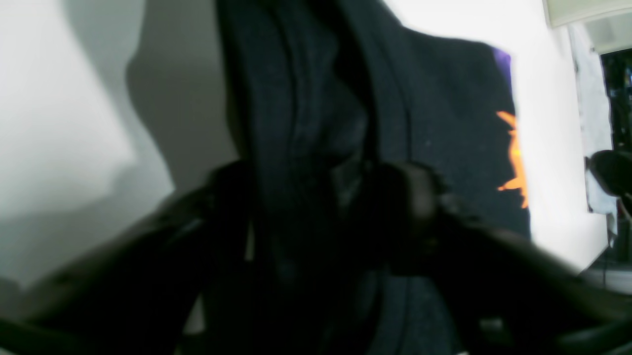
(1) Camera distance of the point at column 15, row 76? Answer in a sentence.
Solution: Looking through the camera, the point at column 15, row 76 is about 3.2 inches away.
(2) What is the distance between the camera and the point at column 573, row 19? Answer in a sentence.
Solution: The point at column 573, row 19 has a depth from the camera of 16.4 inches.
(3) Pick the farther one: the point at column 230, row 110 or the point at column 63, row 172. Answer in a sentence.
Solution: As for the point at column 230, row 110 and the point at column 63, row 172, the farther away is the point at column 230, row 110.
(4) What distance separates the point at column 63, row 172 from the point at column 15, row 76? Answer in a sentence.
Solution: The Euclidean distance from the point at column 63, row 172 to the point at column 15, row 76 measures 1.3 inches.
(5) From where this photo was taken, how far away is the point at column 48, row 31? Answer in a sentence.
Solution: The point at column 48, row 31 has a depth from the camera of 3.4 inches.
(6) Looking at this photo, what's the depth of the point at column 34, row 91? Answer in a sentence.
Solution: The distance from the camera to the point at column 34, row 91 is 3.3 inches.
